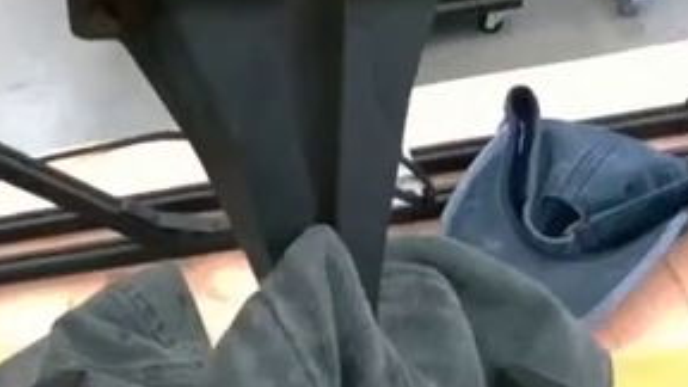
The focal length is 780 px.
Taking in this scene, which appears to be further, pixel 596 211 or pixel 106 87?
pixel 106 87

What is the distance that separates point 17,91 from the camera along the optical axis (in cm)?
244.7

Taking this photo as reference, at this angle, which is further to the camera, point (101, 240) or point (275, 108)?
point (101, 240)

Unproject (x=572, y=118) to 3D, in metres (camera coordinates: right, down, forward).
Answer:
(0.201, -0.065, 0.751)

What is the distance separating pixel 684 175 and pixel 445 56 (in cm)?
180.9

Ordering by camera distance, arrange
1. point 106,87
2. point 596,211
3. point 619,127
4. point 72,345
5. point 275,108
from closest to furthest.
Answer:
1. point 275,108
2. point 72,345
3. point 596,211
4. point 619,127
5. point 106,87

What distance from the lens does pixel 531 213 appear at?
63.1cm

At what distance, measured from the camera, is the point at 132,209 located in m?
0.64

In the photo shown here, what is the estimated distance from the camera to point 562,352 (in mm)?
189

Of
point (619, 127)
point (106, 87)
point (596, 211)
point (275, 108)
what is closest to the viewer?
point (275, 108)

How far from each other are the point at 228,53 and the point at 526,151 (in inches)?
21.44

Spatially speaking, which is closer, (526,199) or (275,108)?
(275,108)

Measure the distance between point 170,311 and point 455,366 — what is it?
468mm

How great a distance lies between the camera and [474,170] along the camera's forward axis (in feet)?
2.04

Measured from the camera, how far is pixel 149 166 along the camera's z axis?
29.56 inches

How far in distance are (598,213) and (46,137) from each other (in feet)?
6.43

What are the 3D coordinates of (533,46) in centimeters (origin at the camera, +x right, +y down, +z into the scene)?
(53.0, -41.5, 239.3)

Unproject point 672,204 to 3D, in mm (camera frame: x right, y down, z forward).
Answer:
(233, 10, 606)

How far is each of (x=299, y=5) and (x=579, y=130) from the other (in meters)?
0.58

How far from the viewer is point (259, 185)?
0.12 meters

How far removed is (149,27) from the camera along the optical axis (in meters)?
0.13

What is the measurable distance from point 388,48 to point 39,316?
0.58 metres

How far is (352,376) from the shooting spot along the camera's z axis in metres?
0.11
